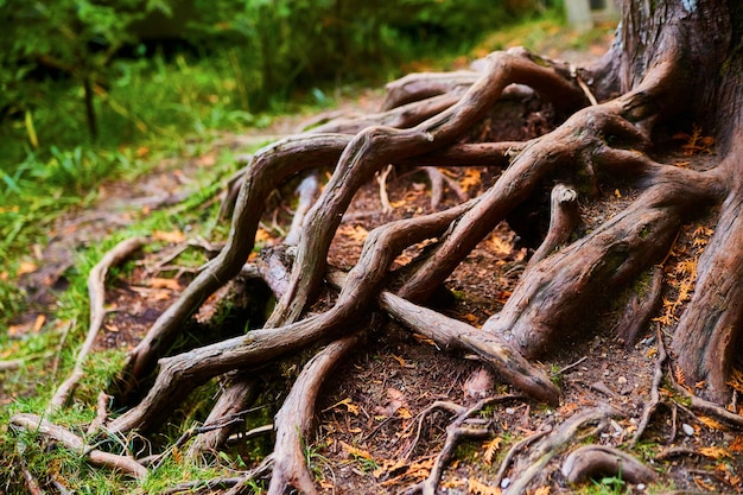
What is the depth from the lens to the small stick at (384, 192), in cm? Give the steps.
Edge pixels: (385, 166), (385, 213)
Real span across the view ~ 32.3 cm
Span in the image = 213 - 166 = 47 px
Focal length ~ 690 px
Depth = focal length * real span / span in the image = 690 * 32.3 / 47 = 474.2 cm
